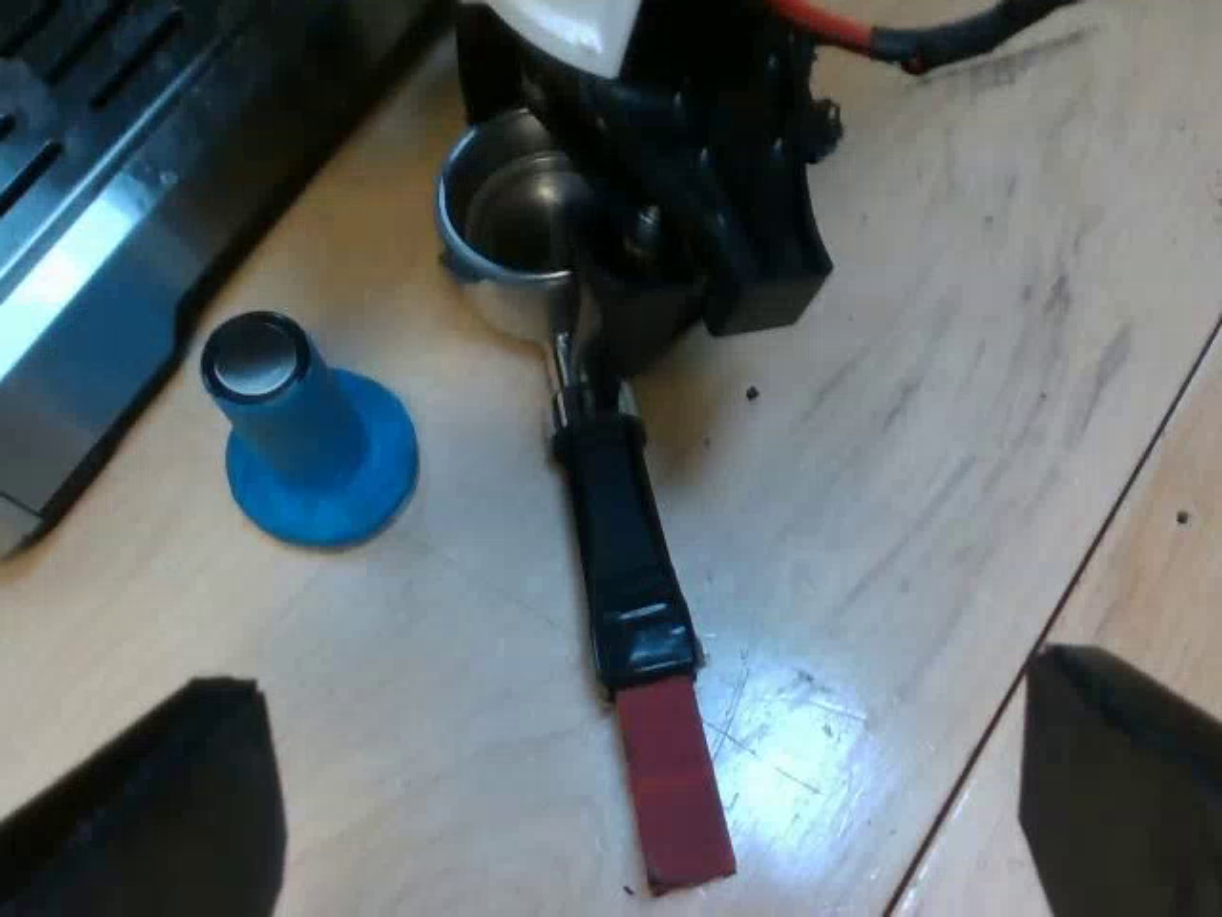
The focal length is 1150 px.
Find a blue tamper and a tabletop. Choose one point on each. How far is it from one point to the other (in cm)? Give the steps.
Blue tamper: at (306, 436), depth ≈ 27.4 cm
Tabletop: at (1091, 554), depth ≈ 31.3 cm
Difference in the image plane ≈ 20.3 cm
Depth difference = 31.3 - 27.4 = 3.9 cm
Straight-line distance = √(difference in the image plane² + depth difference²) = √(20.3² + 3.9²) = 20.7 cm
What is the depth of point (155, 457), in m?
0.33
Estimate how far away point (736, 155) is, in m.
0.23
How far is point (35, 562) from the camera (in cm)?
31.5
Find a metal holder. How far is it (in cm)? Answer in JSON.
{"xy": [512, 209], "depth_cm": 32.9}
